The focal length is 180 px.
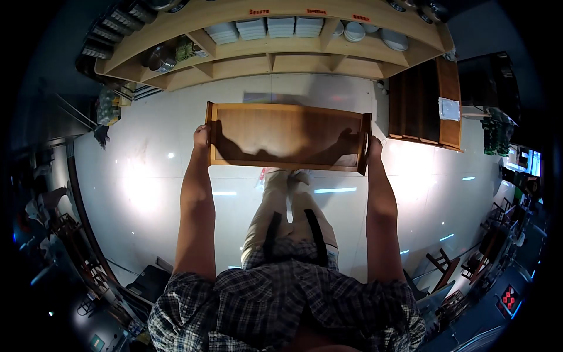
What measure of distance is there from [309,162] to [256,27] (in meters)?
0.725

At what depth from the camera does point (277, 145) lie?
2.286 feet

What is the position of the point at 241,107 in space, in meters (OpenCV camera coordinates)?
(-0.156, -0.244, 0.661)

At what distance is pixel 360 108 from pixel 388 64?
450mm

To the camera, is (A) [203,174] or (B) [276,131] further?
(B) [276,131]

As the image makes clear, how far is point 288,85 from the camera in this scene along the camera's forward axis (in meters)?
1.249

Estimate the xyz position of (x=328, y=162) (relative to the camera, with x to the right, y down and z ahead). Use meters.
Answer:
(0.194, -0.030, 0.722)

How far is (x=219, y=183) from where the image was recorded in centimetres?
138.8

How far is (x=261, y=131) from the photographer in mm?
681

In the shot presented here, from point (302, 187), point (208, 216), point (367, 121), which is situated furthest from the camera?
point (302, 187)

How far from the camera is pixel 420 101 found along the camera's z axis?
2.785ft

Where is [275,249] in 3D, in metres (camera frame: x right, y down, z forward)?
(-0.014, 0.216, 0.454)

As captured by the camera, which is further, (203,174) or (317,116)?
(317,116)

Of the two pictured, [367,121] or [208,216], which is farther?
[367,121]

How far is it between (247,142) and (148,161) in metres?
1.365

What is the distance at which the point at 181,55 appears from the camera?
30.91 inches

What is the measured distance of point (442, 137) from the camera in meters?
0.684

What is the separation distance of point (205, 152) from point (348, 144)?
54.2cm

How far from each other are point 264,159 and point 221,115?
248 mm

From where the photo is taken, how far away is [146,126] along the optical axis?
136.6 cm

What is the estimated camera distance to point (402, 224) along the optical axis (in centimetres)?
157.6

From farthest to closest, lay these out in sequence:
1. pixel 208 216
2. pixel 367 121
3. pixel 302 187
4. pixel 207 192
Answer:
pixel 302 187, pixel 367 121, pixel 207 192, pixel 208 216

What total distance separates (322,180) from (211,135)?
95.4cm
